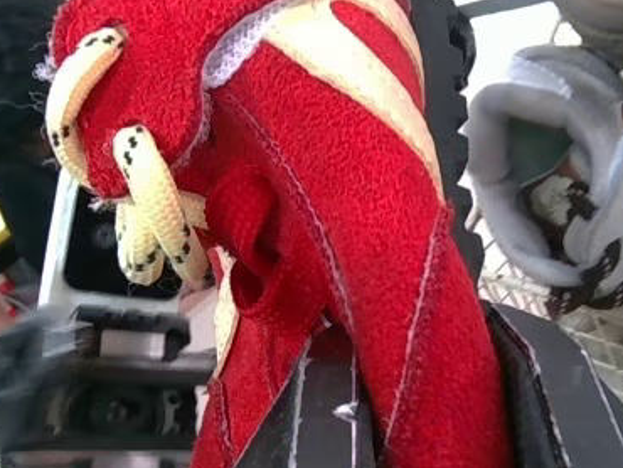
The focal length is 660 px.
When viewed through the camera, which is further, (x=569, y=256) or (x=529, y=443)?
(x=569, y=256)

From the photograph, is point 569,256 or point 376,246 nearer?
point 376,246

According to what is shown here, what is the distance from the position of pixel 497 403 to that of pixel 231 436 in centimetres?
4.6

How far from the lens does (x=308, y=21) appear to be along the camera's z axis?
0.314 ft

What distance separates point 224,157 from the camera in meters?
0.098

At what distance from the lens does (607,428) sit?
0.061m

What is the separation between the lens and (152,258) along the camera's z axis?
0.113 m

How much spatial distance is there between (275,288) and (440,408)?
1.30 inches

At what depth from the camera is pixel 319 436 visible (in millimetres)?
61

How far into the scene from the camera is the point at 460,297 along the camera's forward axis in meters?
0.075

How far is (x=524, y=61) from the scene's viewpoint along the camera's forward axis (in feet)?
0.643

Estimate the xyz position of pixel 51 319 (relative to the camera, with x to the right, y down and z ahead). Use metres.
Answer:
(-0.083, 0.027, 0.216)

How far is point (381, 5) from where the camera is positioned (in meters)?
0.106

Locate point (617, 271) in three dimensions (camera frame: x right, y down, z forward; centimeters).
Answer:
(8.8, 1.1, 18.3)

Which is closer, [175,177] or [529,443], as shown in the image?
[529,443]

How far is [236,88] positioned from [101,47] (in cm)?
2.3

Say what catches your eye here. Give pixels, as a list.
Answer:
- small grey lace-up shoe (568,162)
